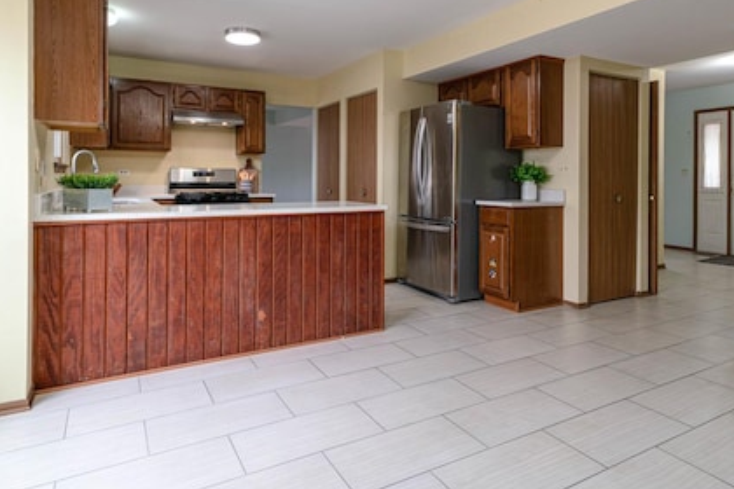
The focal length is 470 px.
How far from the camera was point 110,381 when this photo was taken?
264 cm

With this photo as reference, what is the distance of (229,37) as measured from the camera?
406cm

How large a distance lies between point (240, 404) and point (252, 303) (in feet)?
2.52

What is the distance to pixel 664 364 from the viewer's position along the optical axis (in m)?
2.95

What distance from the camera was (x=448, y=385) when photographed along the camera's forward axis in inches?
104

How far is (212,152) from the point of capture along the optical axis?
19.3 feet

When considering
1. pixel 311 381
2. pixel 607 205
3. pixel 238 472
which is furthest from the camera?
pixel 607 205

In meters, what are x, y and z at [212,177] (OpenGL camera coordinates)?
(-1.94, 0.86, -5.70)

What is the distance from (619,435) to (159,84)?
17.4 feet

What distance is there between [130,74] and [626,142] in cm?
540

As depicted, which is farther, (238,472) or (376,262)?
(376,262)

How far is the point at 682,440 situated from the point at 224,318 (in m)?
2.41

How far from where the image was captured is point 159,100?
5143mm

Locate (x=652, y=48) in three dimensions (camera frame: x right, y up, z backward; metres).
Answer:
(2.33, 1.61, -3.68)

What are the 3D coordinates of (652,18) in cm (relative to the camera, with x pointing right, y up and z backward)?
(189, 151, -296)

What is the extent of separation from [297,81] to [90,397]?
4.85 meters

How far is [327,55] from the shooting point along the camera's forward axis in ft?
16.3

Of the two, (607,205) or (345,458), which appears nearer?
(345,458)

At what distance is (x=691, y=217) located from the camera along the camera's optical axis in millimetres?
7179

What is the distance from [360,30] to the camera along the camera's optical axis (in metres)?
4.12

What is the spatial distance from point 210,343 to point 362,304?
1.08m

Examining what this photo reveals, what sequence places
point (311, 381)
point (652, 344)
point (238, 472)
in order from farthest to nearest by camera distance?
point (652, 344)
point (311, 381)
point (238, 472)

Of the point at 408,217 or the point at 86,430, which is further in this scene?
the point at 408,217
